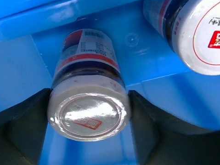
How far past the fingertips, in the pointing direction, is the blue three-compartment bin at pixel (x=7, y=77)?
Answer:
9 mm.
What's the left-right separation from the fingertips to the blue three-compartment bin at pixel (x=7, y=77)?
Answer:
Left by 68 mm.
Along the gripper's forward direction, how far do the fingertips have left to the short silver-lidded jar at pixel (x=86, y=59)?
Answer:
7 mm.
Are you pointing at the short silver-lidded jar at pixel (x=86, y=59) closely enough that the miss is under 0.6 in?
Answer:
No.
